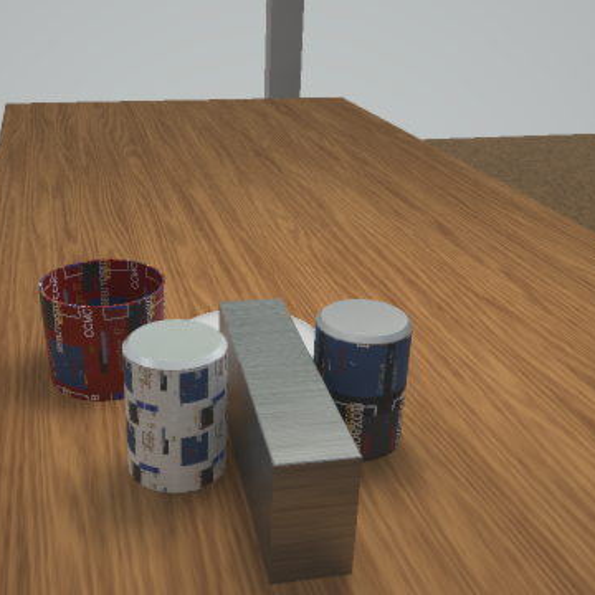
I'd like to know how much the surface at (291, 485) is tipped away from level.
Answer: Around 90°.
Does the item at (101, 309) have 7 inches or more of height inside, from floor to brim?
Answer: No.
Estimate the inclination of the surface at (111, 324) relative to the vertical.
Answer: Around 1°.
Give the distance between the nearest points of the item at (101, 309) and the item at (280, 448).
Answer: Around 2 inches.
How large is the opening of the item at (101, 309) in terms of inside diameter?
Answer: Around 4 inches.
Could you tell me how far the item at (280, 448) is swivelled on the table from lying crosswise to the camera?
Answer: Around 77°.
